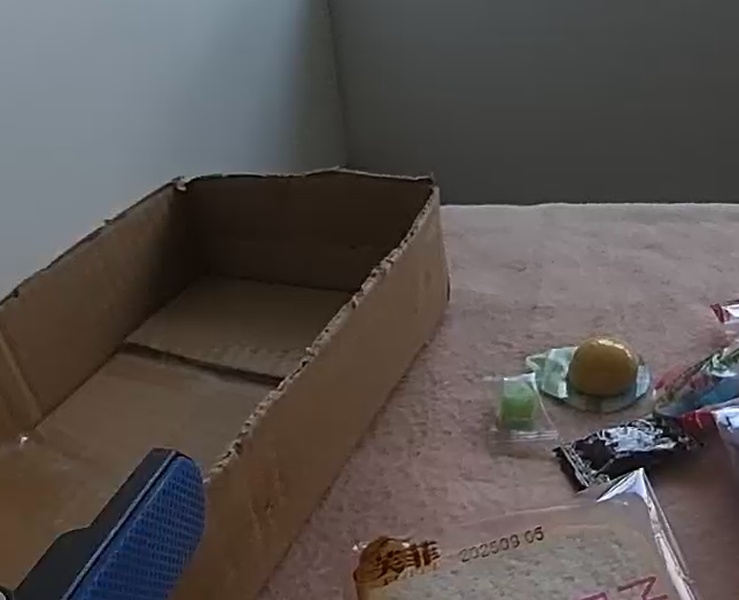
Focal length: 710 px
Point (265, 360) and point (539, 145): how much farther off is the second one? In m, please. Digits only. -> 0.516
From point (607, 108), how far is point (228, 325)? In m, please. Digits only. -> 0.614
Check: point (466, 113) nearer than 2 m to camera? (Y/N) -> Y.
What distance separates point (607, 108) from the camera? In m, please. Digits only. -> 0.796
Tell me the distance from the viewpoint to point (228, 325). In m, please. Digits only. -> 0.360
